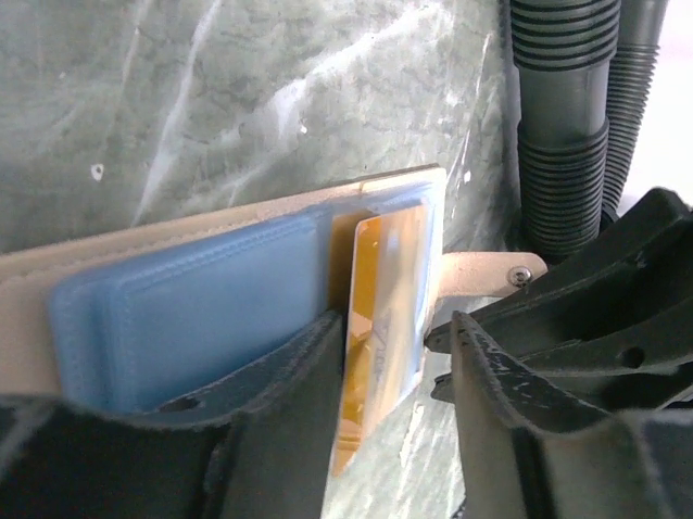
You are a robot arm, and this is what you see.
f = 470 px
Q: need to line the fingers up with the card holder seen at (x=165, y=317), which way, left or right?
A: Left
